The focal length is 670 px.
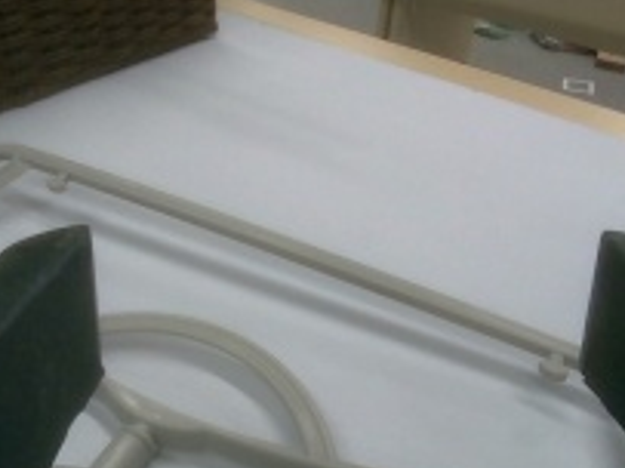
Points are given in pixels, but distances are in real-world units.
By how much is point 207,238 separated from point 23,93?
18.6 centimetres

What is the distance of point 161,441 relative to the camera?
0.224 meters

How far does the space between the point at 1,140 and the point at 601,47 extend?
1591mm

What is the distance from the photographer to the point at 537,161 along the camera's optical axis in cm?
41.1

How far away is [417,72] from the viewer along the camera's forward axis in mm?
562

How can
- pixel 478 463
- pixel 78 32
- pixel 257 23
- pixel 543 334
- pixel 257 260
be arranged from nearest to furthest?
pixel 478 463 < pixel 543 334 < pixel 257 260 < pixel 78 32 < pixel 257 23

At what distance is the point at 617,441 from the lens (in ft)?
0.805

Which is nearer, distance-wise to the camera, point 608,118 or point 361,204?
point 361,204

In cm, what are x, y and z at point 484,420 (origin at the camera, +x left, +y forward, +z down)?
(-6.2, 24.9, 6.8)

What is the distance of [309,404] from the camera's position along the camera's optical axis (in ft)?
0.806

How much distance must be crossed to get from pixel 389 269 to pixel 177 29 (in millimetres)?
289

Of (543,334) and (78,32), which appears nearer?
(543,334)

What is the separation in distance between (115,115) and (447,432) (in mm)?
285

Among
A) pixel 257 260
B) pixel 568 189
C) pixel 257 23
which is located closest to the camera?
pixel 257 260

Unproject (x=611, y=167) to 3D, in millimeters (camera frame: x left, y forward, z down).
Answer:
(-179, 411, -40)

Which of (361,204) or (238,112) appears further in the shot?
(238,112)

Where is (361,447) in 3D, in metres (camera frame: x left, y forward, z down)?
(-0.017, 0.234, 0.074)

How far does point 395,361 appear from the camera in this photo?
0.268 m

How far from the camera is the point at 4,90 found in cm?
40.5

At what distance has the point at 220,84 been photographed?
464mm

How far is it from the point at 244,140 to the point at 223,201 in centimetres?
6.9

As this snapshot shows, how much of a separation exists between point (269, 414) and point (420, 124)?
0.826ft

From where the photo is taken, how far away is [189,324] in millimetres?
272
